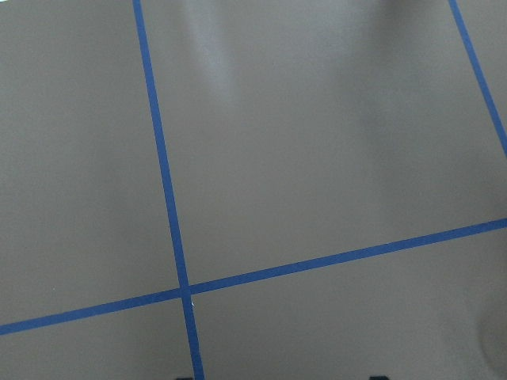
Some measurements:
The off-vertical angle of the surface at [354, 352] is 90°.
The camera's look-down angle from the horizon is 79°.
